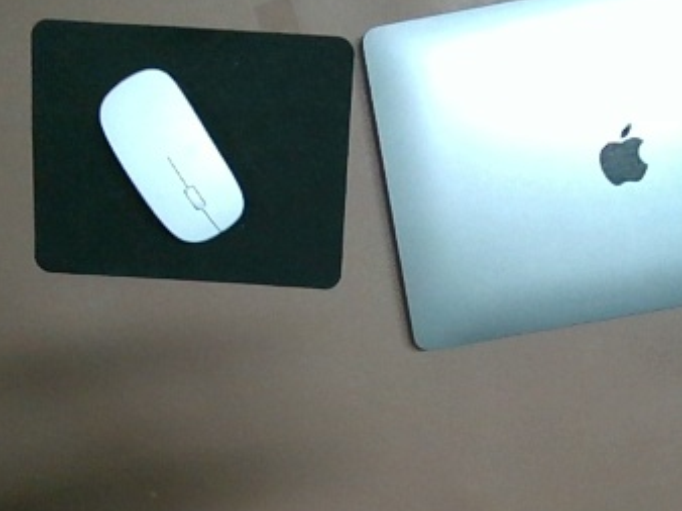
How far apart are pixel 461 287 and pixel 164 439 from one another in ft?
0.760

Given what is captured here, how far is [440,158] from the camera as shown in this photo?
511mm

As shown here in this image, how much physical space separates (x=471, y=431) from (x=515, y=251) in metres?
0.129

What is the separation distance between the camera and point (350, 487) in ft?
1.783

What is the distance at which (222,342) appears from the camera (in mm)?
534

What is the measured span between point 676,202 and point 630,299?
6.9cm

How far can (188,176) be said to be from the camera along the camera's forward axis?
0.500 metres

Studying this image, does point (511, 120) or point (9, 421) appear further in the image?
point (9, 421)

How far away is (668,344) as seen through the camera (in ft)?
1.731

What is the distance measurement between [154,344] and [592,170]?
31.3 cm

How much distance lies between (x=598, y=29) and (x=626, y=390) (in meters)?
0.239

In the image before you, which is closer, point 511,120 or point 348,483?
point 511,120

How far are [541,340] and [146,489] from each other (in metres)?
0.298

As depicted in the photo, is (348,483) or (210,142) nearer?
(210,142)

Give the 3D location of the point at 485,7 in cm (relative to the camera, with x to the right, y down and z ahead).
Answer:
(9.0, -15.4, 50.2)

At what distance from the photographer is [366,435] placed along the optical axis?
1.768 ft

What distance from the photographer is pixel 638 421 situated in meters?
0.534

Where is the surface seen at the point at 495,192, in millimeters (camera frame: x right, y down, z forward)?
(100, -40, 513)

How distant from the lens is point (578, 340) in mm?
529

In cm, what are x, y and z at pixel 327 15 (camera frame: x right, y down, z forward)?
(-0.8, -15.0, 50.9)

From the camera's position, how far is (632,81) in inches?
19.83
